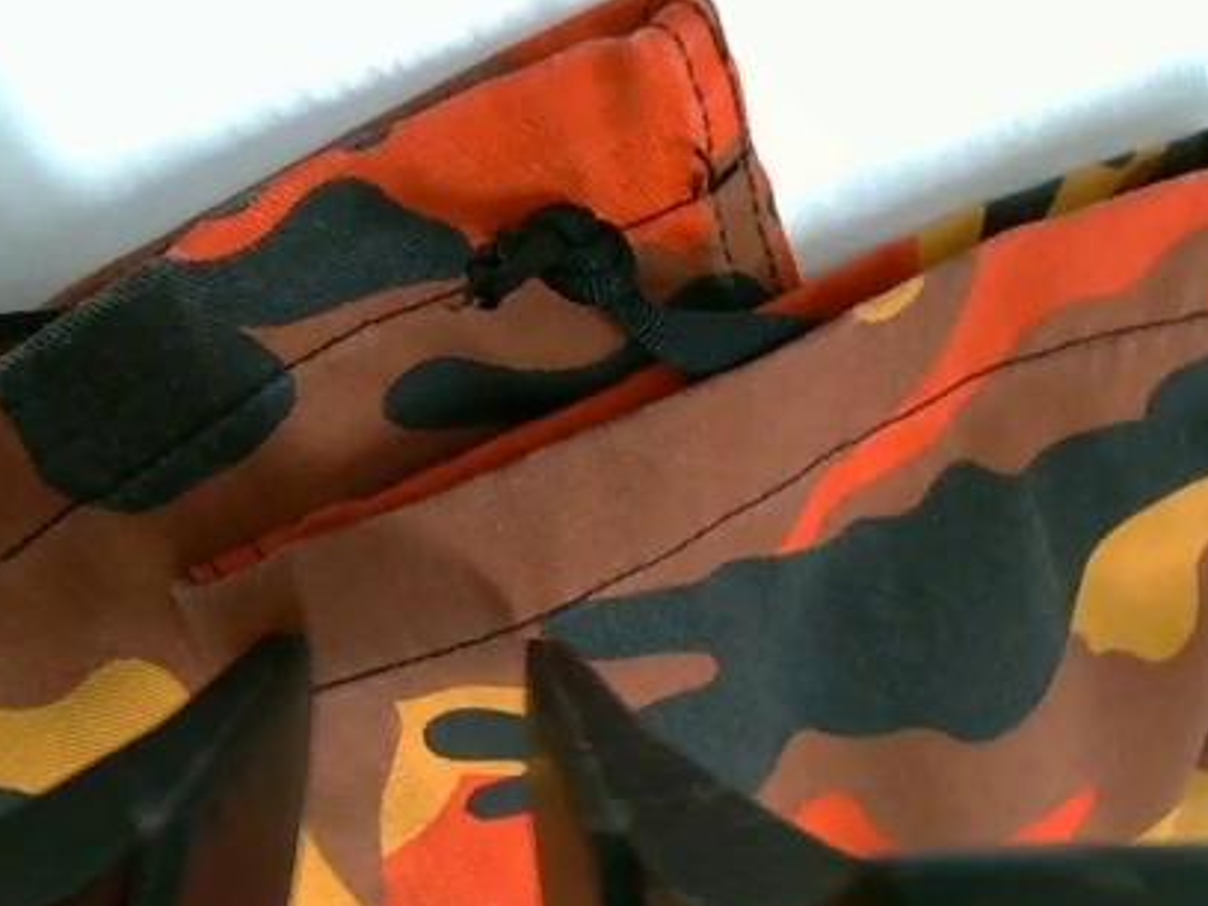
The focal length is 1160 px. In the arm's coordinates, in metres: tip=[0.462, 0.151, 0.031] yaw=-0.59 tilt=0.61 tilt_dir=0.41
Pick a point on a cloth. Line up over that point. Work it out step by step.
Cloth: at (960, 566)
Spot straight below the gripper: (404, 647)
Offset right in the image ≈ 0.088 m
Offset up in the image ≈ -0.001 m
Image right, in the arm's axes = (cos(yaw), sin(yaw)) = (cos(-0.59), sin(-0.59)) = (0.831, -0.556)
Image up, in the arm's axes = (-sin(yaw), cos(yaw)) = (0.556, 0.831)
Move = offset right × image right + offset up × image up = 0.088 × (0.831, -0.556) + (-0.001) × (0.556, 0.831) = (0.073, -0.050) m
Target = tip + move = (0.462, 0.151) + (0.073, -0.050) = (0.535, 0.101) m
Distance to move = √(0.073² + (-0.050)²) = 0.088 m
Lined up before moving (within 0.02 m)? 0.088 ≥ 0.02, so no
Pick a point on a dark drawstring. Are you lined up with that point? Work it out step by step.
Dark drawstring: at (564, 247)
Spot straight below the gripper: (404, 647)
Offset right in the image ≈ 0.019 m
Offset up in the image ≈ 0.051 m
Image right, in the arm's axes = (cos(yaw), sin(yaw)) = (cos(-0.59), sin(-0.59)) = (0.831, -0.556)
Image up, in the arm's axes = (-sin(yaw), cos(yaw)) = (0.556, 0.831)
Move = offset right × image right + offset up × image up = 0.019 × (0.831, -0.556) + 0.051 × (0.556, 0.831) = (0.044, 0.032) m
Target = tip + move = (0.462, 0.151) + (0.044, 0.032) = (0.506, 0.183) m
Distance to move = √(0.044² + 0.032²) = 0.054 m
Lined up (within 0.02 m)? 0.054 ≥ 0.02, so no
